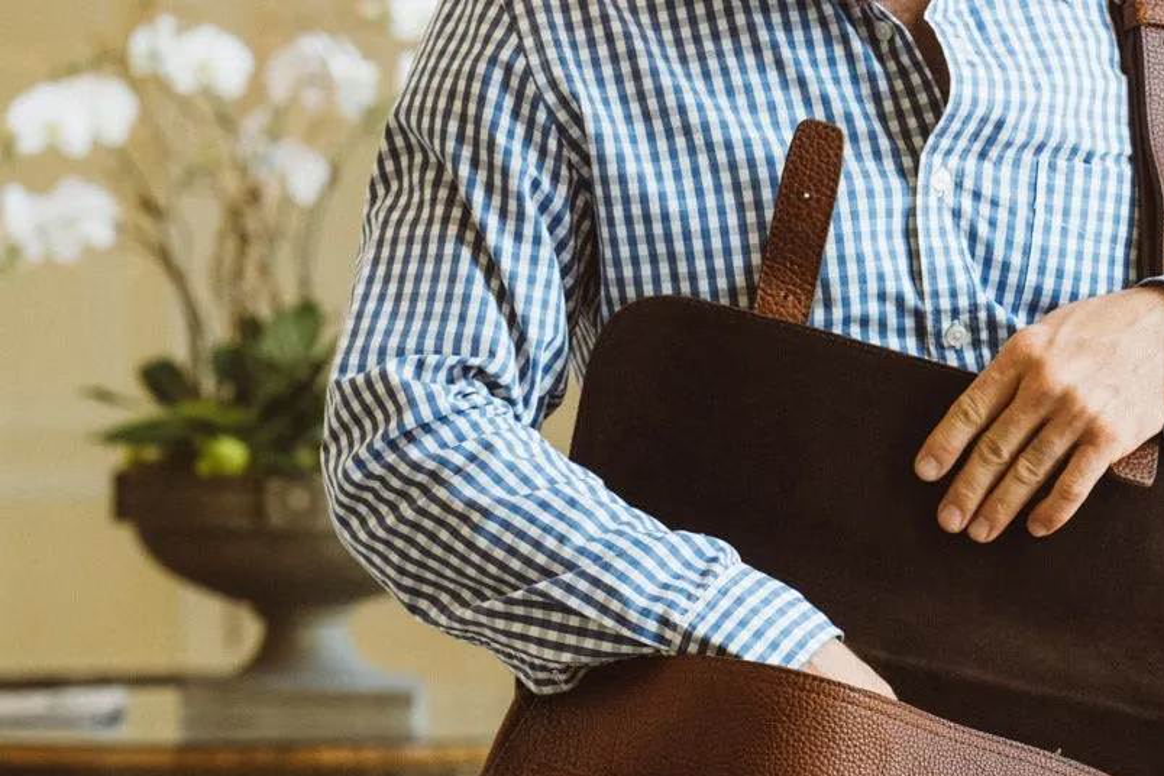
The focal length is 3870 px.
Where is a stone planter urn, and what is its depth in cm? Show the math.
Pixel: (287, 597)
Edges: (161, 465), (368, 740)
Size in pixels = √((368 - 161)² + (740 - 465)²) = 344 px
Physical size ≈ 38.9 cm
Distance = focal length × physical size / size in pixels = 3870 × 38.9 / 344 = 437.6 cm
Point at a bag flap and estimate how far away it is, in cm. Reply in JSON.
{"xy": [921, 589], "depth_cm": 198.1}
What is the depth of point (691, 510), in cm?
200.5
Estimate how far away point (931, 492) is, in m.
1.98
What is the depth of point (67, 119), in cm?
477.3
